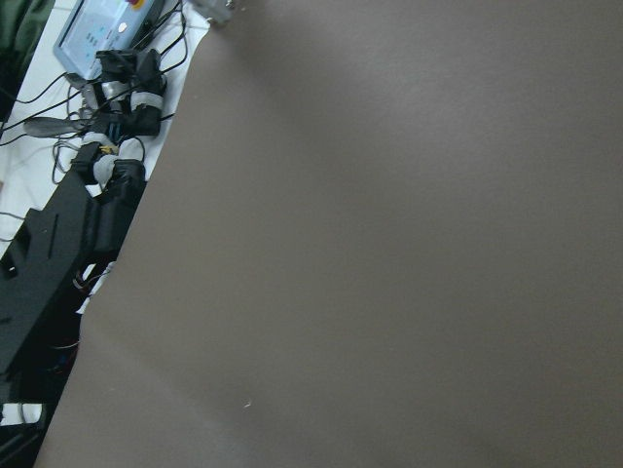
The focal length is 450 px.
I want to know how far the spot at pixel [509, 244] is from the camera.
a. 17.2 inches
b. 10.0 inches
b
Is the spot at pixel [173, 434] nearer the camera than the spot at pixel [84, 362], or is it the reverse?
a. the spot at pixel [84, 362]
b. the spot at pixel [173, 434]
b
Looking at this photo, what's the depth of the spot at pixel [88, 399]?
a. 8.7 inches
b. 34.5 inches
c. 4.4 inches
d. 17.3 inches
d
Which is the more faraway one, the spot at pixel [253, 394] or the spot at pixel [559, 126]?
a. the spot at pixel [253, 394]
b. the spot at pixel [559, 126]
a
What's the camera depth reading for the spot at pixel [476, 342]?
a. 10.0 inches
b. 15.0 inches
a
